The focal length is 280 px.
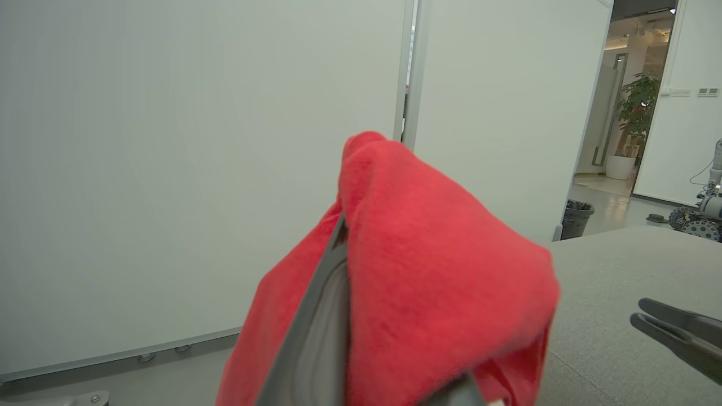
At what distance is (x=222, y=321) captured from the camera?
0.717 metres

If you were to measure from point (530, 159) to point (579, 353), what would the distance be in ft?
2.987

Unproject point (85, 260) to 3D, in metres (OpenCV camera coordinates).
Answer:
(-0.579, 0.144, 0.549)

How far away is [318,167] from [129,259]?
476mm

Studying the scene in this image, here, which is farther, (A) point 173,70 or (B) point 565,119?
(B) point 565,119

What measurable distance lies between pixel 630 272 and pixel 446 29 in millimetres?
777

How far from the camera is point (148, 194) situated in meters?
0.575

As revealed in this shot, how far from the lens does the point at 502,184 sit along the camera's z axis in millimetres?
1091

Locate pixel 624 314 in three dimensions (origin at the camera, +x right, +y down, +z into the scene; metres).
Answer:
(0.445, 0.207, 0.446)

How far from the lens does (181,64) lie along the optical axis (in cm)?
54.5

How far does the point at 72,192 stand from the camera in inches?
20.20

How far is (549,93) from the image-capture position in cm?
108.8

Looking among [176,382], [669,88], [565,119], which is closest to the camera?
[176,382]

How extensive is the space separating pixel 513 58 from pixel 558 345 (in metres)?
0.921

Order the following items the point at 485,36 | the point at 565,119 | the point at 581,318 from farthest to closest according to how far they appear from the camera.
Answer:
the point at 565,119 → the point at 485,36 → the point at 581,318

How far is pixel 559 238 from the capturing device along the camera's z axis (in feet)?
4.584

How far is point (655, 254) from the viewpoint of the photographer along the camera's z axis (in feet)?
2.229

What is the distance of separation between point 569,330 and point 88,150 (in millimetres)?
917

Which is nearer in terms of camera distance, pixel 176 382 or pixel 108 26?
pixel 108 26

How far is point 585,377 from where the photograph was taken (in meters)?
0.368

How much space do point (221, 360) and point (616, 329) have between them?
2.840 feet

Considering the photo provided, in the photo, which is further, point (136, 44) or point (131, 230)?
point (131, 230)

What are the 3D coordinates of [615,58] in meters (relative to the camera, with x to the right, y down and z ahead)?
(3.341, -1.771, 3.486)
